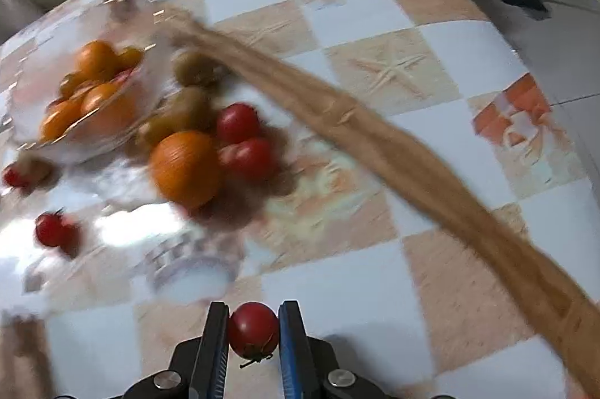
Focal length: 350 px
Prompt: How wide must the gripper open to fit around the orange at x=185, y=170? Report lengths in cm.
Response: 3.2 cm or so.

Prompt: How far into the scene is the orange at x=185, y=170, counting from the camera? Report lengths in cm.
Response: It's about 15.0 cm away.

